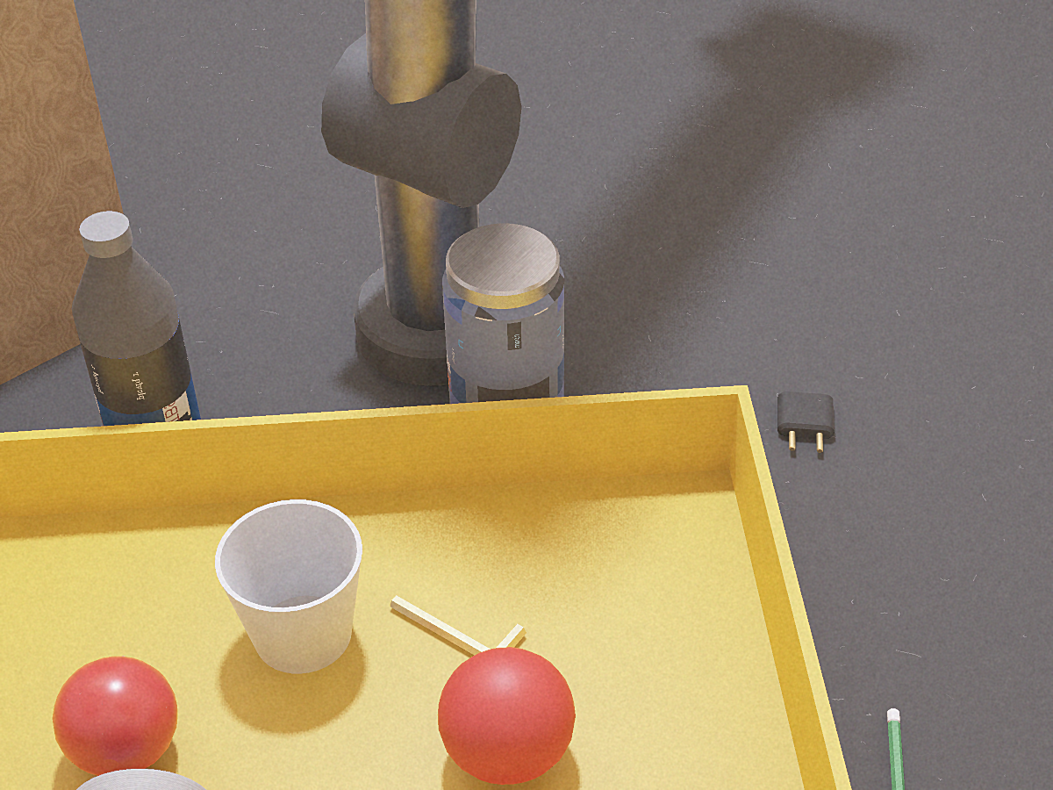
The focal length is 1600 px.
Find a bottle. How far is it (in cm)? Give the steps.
Pixel: (130, 331)
Edges: (77, 332), (176, 310)
Size in pixels = √((176 − 77)² + (332 − 310)²) = 101 px
True size ≈ 6.3 cm
Distance from the camera = focal length × true size ÷ size in pixels = 1600 × 6.3 ÷ 101 = 99.8 cm
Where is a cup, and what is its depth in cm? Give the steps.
Pixel: (290, 574)
Edges: (263, 506), (339, 656)
Size in pixels = √((339 − 263)² + (656 − 506)²) = 168 px
True size ≈ 10.3 cm
Distance from the camera = focal length × true size ÷ size in pixels = 1600 × 10.3 ÷ 168 = 98.1 cm
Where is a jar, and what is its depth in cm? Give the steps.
Pixel: (504, 315)
Edges: (499, 224), (510, 399)
Size in pixels = √((510 − 499)² + (399 − 224)²) = 175 px
True size ≈ 11.7 cm
Distance from the camera = focal length × true size ÷ size in pixels = 1600 × 11.7 ÷ 175 = 107.0 cm
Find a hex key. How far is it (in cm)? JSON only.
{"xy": [451, 631], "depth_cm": 99.4}
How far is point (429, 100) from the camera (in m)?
1.025
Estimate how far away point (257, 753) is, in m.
0.941
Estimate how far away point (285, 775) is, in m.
0.930
